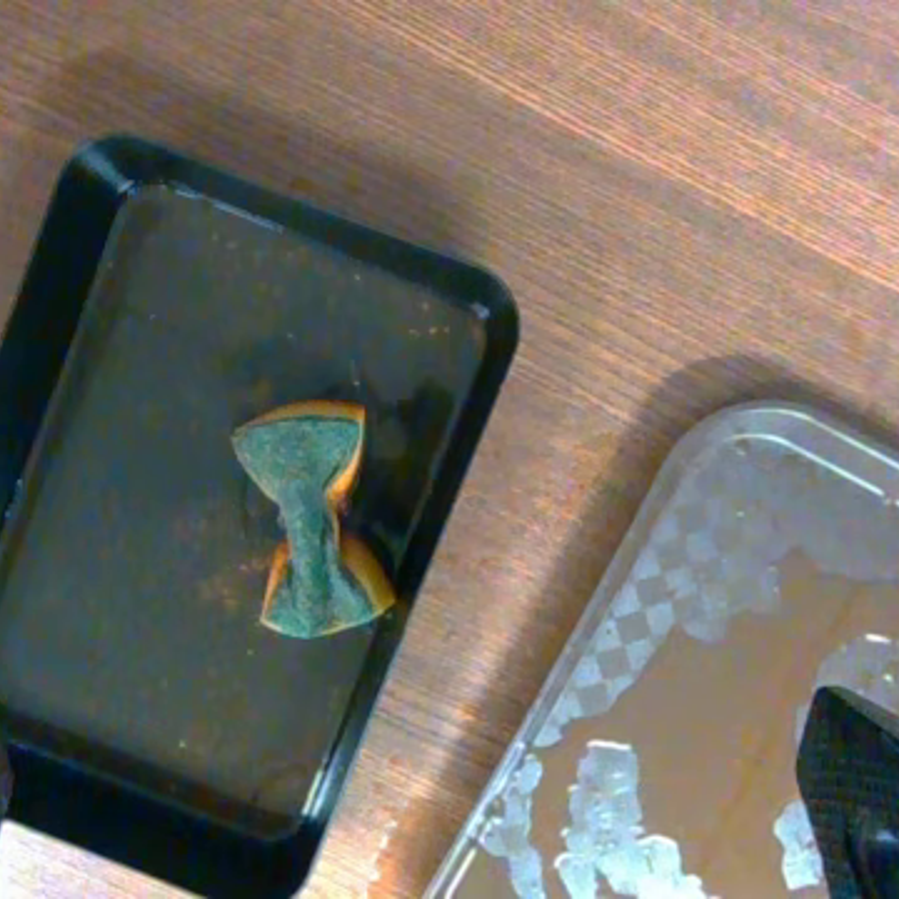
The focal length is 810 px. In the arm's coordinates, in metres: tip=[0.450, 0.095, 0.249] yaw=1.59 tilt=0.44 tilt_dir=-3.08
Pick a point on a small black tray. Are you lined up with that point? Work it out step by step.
Small black tray: at (216, 308)
Spot straight below the gripper: (420, 520)
Gap right in the picture ≈ -0.089 m
Gap up in the picture ≈ 0.090 m
Picture right, in the arm's axes = (cos(yaw), sin(yaw)) = (cos(1.59), sin(1.59)) = (-0.019, 1.000)
Picture up, in the arm's axes = (-sin(yaw), cos(yaw)) = (-1.000, -0.019)
Move = gap right · picture right + gap up · picture up = -0.089 · (-0.019, 1.000) + 0.090 · (-1.000, -0.019) = (-0.088, -0.091) m
Target = tip + move = (0.450, 0.095) + (-0.088, -0.091) = (0.362, 0.004) m
Distance to move = √((-0.088)² + (-0.091)²) = 0.127 m
Lined up (within 0.02 m)? 0.127 ≥ 0.02, so no
